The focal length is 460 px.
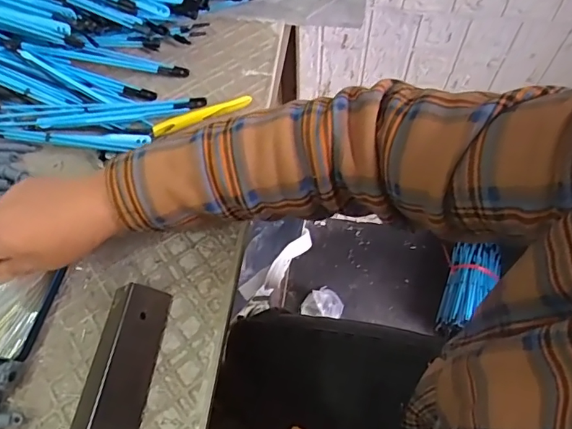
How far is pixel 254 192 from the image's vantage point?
33.5cm

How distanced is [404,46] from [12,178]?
2.042ft

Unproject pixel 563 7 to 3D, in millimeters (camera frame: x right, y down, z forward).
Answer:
(405, -303, 675)

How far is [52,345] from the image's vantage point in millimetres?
373

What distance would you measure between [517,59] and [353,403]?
2.008ft

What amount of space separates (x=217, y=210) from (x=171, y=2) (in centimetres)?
27.7

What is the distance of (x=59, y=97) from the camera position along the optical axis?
475 mm

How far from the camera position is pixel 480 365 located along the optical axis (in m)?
0.284

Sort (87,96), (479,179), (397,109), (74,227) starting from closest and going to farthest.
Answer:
(479,179) → (397,109) → (74,227) → (87,96)

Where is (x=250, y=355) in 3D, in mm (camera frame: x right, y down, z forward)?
(-42, 167, 547)

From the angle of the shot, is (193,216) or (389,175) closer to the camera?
(389,175)

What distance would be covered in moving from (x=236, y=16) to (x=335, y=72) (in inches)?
12.78

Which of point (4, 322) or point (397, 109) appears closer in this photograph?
point (397, 109)

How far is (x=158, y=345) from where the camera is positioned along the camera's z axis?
37.0 centimetres

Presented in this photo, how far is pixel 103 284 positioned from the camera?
399mm

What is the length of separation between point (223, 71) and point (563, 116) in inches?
14.91

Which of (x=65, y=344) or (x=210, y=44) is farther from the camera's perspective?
(x=210, y=44)

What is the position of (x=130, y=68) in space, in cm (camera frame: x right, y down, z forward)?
(-17.1, -16.1, 51.0)

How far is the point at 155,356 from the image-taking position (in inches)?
14.47

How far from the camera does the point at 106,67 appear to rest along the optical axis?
1.649ft

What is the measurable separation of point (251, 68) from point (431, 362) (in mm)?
380

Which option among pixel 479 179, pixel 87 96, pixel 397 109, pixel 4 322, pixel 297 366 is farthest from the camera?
pixel 297 366

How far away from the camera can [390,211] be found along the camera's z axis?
33.6cm
